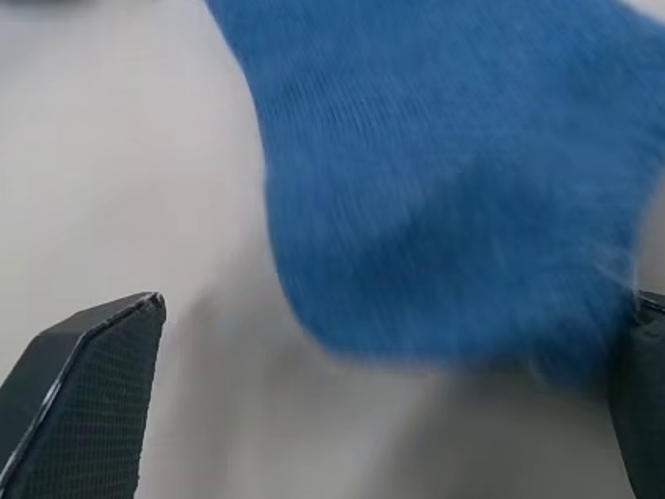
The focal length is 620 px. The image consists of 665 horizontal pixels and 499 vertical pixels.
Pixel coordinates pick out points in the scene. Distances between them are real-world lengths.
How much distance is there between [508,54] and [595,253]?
0.136 ft

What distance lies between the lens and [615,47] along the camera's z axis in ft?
0.328

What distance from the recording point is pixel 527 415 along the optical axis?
0.305 feet

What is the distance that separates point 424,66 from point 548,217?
0.038 m

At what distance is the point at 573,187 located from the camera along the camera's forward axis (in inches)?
3.48

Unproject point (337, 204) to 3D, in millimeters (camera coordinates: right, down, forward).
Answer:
(1, -7, 96)

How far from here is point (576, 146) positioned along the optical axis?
93 mm

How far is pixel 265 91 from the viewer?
0.116m

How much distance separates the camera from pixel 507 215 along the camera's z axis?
8.9cm

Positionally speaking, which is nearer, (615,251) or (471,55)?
(615,251)

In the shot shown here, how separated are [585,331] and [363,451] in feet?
0.129

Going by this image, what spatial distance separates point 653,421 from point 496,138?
46 millimetres

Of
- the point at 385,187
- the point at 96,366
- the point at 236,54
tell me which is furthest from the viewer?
the point at 236,54

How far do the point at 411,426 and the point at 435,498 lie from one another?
0.037 feet

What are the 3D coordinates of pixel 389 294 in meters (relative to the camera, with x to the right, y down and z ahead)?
(0.008, 0.007, 0.090)

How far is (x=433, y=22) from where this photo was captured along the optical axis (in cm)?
11.4

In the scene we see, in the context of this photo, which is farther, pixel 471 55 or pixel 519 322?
pixel 471 55

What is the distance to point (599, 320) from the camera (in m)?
0.081

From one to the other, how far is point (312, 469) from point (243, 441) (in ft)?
0.042

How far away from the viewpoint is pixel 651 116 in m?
0.093

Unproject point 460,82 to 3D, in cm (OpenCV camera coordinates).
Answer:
(2.2, -2.9, 10.5)

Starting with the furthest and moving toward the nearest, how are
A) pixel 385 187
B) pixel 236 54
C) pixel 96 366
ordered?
pixel 236 54, pixel 385 187, pixel 96 366

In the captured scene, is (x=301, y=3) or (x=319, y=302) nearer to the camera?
(x=319, y=302)
